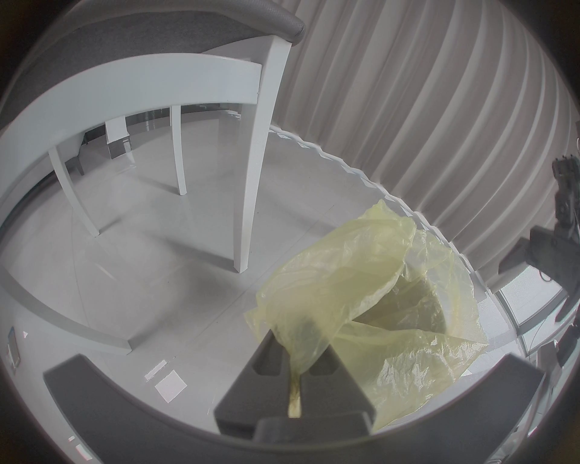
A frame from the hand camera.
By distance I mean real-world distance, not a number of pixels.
What is the direct line distance between the spot at pixel column 291, row 177 and the spot at pixel column 305, row 227? Answer: 34.9 centimeters
Say the depth of the spot at pixel column 326, row 207. Answer: 68.5 centimeters
How far does the camera sit from the spot at pixel column 291, row 177? Answer: 78.1 centimeters
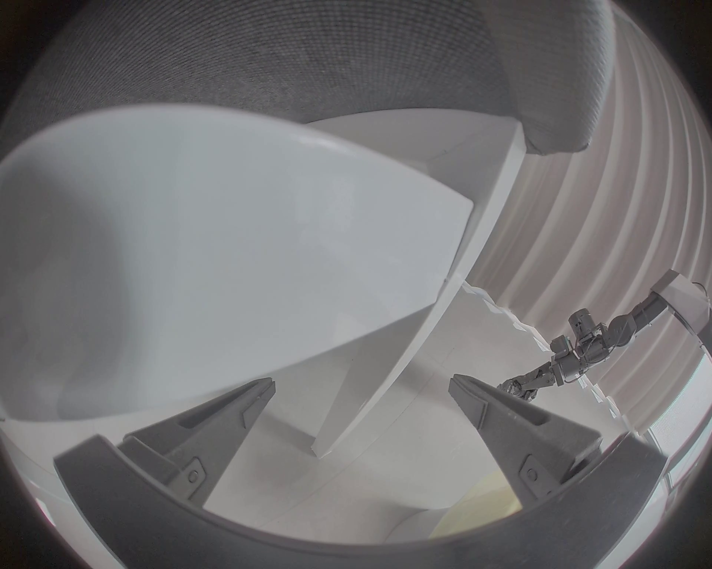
What is the direct line distance between the spot at pixel column 320, row 370 and the spot at pixel column 373, row 457? Answer: 21.2 centimeters
Say the depth of the spot at pixel column 505, row 340. Answer: 71.2 centimeters
How far does the camera sit from the spot at pixel column 320, row 370? Answer: 40.9 centimeters
